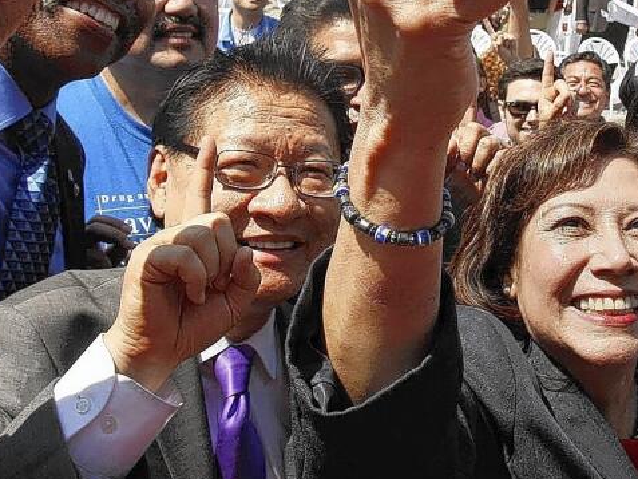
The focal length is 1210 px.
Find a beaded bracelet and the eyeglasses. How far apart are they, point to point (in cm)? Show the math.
Beaded bracelet: at (392, 230), depth ≈ 69.1 cm
Eyeglasses: at (266, 170), depth ≈ 99.4 cm
Difference across the image ≈ 12.3 cm
Depth difference = 99.4 - 69.1 = 30.3 cm
Straight-line distance = √(difference across the image² + depth difference²) = √(12.3² + 30.3²) = 32.7 cm
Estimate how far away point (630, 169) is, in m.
1.092
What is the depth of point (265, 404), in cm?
93.6
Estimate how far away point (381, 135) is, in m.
0.664
